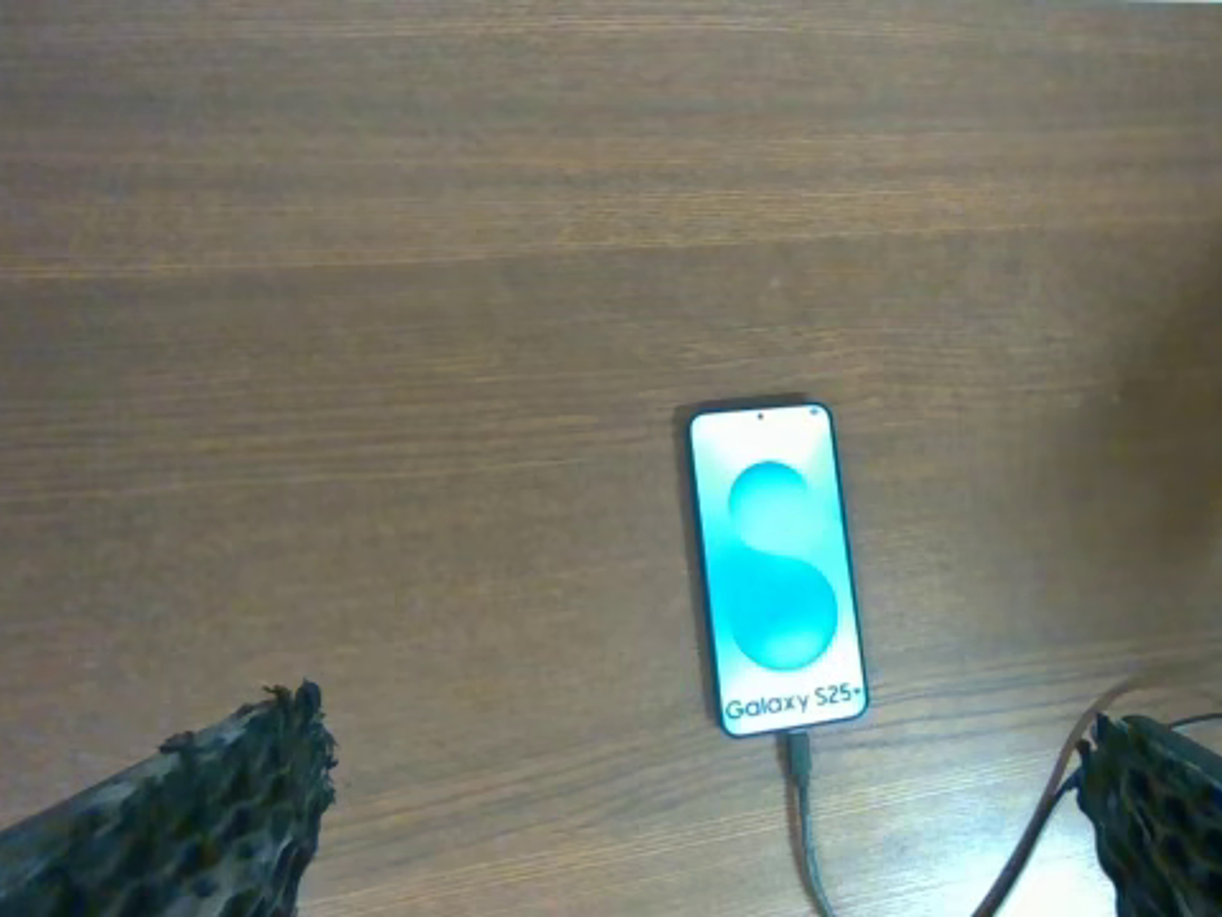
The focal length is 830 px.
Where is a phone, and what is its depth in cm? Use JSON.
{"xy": [775, 546], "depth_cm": 40.9}
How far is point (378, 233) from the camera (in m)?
0.396
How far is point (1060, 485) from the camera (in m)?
0.458
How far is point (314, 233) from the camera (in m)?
0.390
